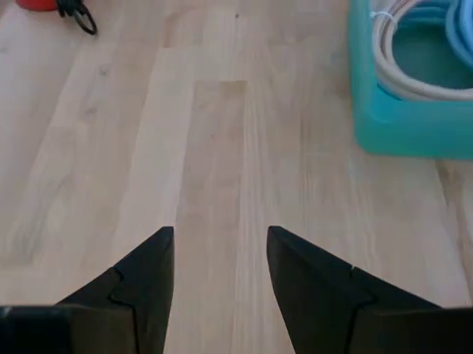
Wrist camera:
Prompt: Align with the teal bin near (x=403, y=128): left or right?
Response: Right

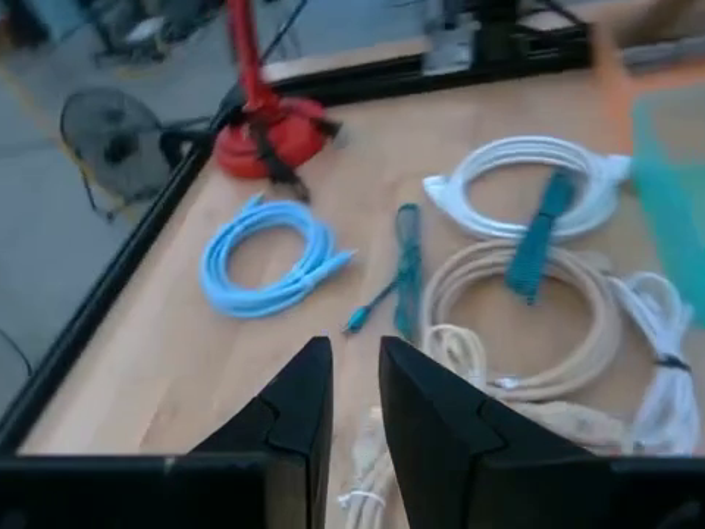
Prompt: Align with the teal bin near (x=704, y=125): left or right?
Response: Right

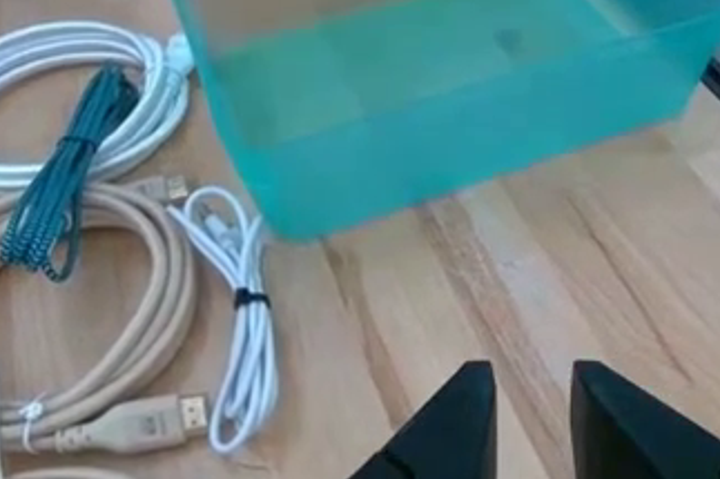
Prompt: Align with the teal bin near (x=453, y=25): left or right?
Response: Left

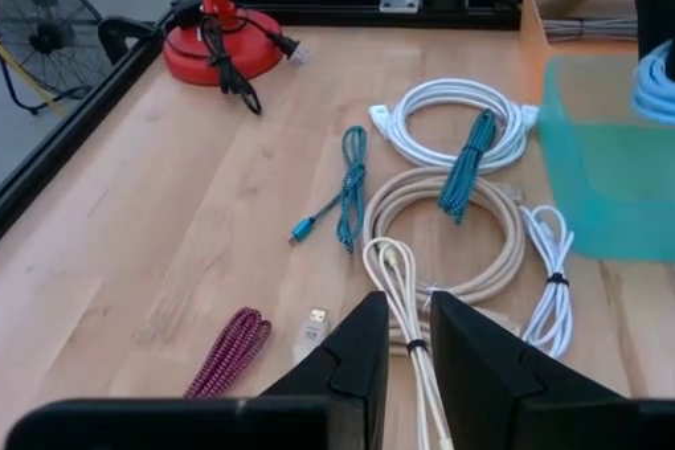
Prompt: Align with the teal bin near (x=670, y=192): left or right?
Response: Right

